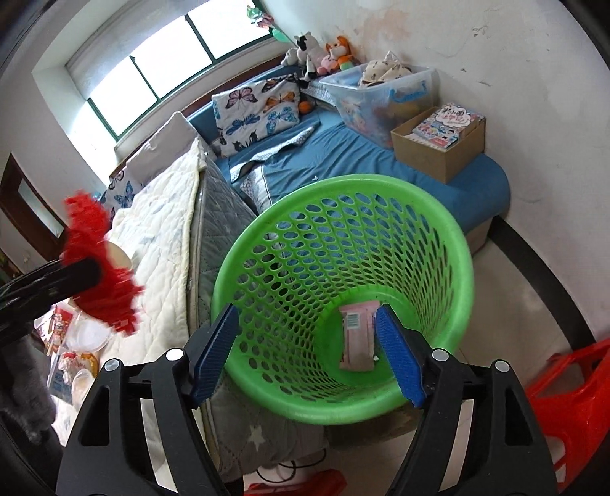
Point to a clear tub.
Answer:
(381,95)

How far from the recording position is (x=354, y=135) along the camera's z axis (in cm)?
89.8

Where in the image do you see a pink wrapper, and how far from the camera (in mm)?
[357, 336], 379 mm

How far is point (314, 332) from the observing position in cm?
40.8

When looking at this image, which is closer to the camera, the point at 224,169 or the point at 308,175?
the point at 308,175

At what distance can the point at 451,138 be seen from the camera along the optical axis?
53.6 centimetres

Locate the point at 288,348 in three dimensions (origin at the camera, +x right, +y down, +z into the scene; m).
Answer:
(-0.027, 0.148, 0.319)

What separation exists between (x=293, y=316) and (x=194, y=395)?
0.319 metres

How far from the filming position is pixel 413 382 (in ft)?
0.215

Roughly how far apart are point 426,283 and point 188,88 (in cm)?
246.3

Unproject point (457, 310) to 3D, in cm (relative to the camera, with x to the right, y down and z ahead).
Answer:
(11.3, 4.8, 14.7)

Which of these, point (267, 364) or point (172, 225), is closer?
point (267, 364)

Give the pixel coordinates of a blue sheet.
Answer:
(343,157)

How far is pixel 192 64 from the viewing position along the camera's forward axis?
161.5 cm

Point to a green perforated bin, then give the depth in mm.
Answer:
(463, 267), 161 mm

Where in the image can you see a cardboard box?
(435, 153)

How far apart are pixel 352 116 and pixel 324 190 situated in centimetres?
71.0

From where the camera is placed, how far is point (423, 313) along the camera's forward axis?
315mm

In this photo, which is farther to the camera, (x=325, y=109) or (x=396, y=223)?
(x=325, y=109)

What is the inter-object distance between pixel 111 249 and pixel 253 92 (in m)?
1.402

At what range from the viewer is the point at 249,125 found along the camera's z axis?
4.328 ft

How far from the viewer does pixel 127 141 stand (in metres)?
1.748
